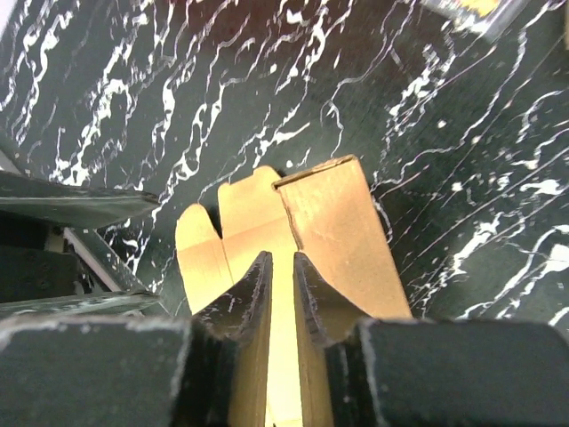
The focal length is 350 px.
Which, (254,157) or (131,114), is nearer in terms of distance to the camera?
(254,157)

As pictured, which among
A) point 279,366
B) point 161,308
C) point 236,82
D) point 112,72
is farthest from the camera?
point 112,72

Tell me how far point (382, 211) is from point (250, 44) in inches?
7.87

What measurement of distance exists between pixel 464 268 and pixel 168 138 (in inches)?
11.86

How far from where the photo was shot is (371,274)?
189 mm

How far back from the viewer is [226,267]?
0.327 metres

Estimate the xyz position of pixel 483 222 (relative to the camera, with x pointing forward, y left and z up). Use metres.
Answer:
(0.249, -0.140, -0.004)

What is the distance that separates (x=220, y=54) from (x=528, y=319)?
0.343 meters

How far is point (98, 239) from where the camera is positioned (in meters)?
0.400

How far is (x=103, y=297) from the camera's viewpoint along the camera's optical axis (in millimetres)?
160

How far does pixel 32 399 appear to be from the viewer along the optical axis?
0.030 meters

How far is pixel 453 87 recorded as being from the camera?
259mm

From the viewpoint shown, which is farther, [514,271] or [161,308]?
[161,308]

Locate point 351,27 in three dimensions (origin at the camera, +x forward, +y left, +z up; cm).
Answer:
(29.0, -5.3, 16.0)

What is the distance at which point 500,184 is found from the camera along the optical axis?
24.5cm

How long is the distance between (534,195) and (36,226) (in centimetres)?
32.3

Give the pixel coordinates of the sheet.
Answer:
(338, 231)

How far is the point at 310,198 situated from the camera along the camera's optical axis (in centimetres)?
20.0
